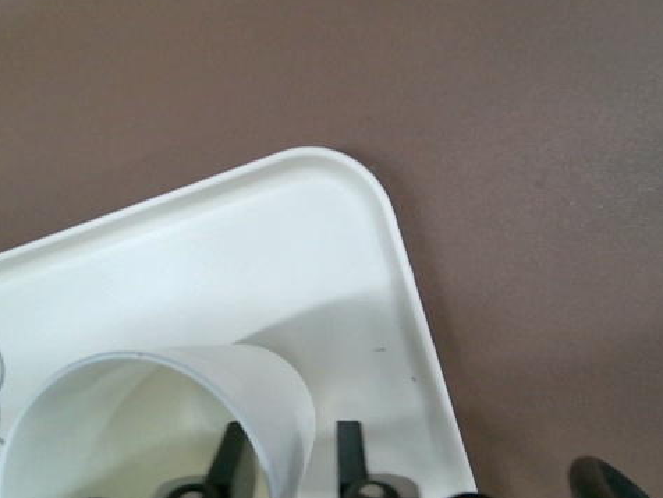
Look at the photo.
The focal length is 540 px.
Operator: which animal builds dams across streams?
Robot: the beaver
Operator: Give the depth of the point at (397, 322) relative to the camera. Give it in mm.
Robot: 196 mm
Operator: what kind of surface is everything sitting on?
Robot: it's a plain brown surface, probably a tabletop.
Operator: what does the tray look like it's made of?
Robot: smooth hard plastic
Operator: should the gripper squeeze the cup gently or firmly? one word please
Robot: gently
